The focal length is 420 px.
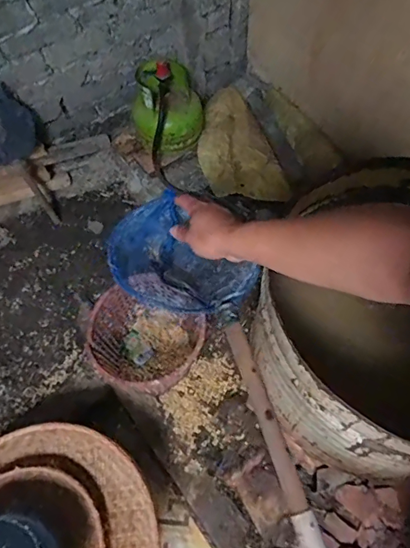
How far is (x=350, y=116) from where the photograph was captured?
1889 mm

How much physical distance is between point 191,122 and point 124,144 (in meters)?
0.32

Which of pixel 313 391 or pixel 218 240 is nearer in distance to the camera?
pixel 218 240

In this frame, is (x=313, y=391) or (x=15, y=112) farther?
(x=15, y=112)

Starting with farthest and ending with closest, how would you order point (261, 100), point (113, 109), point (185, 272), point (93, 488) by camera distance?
1. point (261, 100)
2. point (113, 109)
3. point (93, 488)
4. point (185, 272)

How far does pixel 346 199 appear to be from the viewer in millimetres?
989

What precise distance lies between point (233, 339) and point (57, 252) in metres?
1.12

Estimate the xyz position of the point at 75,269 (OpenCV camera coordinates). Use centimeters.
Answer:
(-44.4, -2.1, 147.2)

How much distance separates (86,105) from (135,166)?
0.28 metres

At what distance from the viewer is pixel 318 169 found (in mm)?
1571

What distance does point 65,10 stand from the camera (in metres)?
1.19

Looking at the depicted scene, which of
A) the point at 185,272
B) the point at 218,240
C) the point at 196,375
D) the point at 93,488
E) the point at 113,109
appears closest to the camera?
the point at 218,240

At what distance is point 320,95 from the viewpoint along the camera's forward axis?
1813 millimetres

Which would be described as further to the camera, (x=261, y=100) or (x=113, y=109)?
(x=261, y=100)

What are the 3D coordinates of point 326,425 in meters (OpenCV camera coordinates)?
(0.222, 0.271, 0.799)

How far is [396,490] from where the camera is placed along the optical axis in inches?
45.78

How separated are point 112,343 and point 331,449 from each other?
0.64 m

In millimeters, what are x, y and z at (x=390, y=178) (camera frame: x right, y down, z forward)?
(422, -217, 931)

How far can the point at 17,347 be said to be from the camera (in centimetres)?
137.7

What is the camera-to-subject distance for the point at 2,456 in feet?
3.63

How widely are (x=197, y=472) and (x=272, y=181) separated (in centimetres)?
101.7

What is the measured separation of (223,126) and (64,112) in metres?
0.62

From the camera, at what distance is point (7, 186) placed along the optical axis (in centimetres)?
149.1
